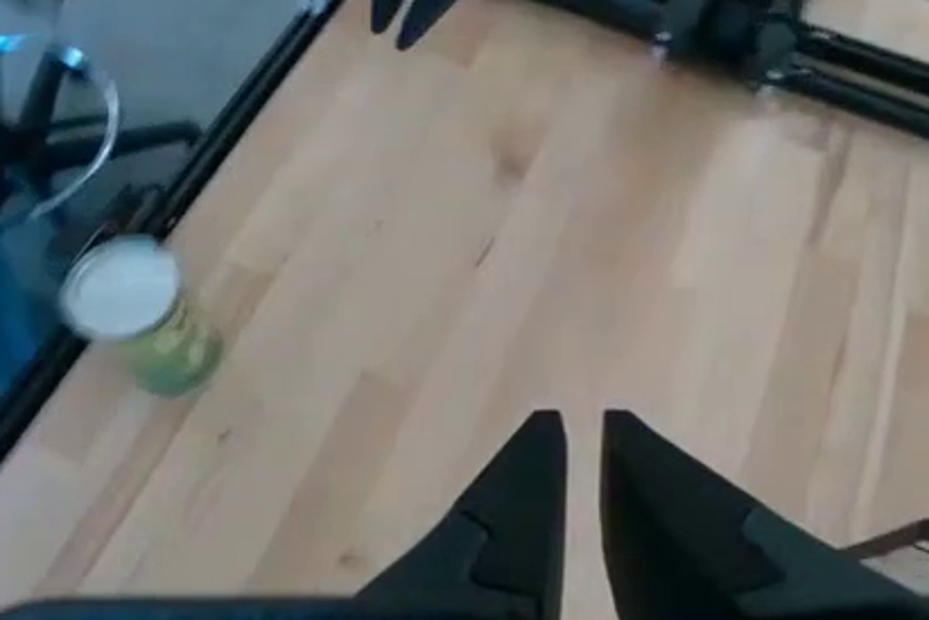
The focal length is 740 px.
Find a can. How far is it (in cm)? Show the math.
Position in the image: (125, 306)
Opposite edges: (82, 258), (214, 368)
Apparent span = √((214 - 82)² + (368 - 258)²) = 172 px
True span ≈ 11.1 cm
Depth = focal length · true span / apparent span = 740 · 11.1 / 172 = 47.8 cm
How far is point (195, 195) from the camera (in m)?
0.596
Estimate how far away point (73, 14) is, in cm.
174.9
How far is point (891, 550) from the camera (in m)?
0.359
